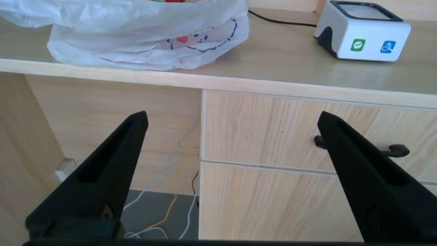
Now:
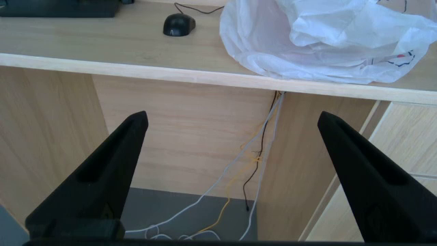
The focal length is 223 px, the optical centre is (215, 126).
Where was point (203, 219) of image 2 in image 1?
[151, 215]
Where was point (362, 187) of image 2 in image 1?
on the gripper
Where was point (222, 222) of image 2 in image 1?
[169, 219]
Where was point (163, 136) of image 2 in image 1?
[105, 131]
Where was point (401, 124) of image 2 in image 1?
[226, 113]
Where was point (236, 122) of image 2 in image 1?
[172, 118]
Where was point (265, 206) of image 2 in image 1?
hidden
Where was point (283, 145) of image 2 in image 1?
hidden
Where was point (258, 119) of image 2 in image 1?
[193, 115]
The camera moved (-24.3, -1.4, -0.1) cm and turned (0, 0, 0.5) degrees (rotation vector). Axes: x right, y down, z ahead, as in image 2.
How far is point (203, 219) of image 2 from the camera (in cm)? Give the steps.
In image 1: (151, 215)
Lens distortion: small
Corrected for the turn = (151, 215) rotated by (0, 0, -0.5) degrees = (152, 216)
Shift in x = 152 − 203 = -51 px
Pixels from centre = 152 − 215 = -63 px
Depth = (focal length × move right − pixels from centre × move ahead) / shift = (223 × (-24.3) − (-63) × (-0.1)) / (-51) = (-5418.9 − 6.3) / (-51) = -5425.2 / (-51) = 106.4 cm
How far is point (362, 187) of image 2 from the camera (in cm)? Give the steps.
In image 1: it moves with the camera, so can't triangulate
Estimated depth ≈ 9.0 cm
